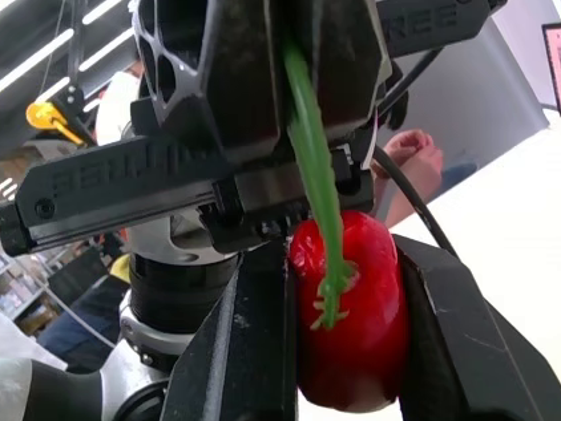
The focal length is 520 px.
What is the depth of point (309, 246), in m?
0.077
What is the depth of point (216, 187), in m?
0.108
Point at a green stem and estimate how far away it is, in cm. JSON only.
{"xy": [313, 164], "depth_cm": 6.6}
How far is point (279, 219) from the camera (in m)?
0.113
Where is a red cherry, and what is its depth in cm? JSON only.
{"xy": [352, 315], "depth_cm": 7.1}
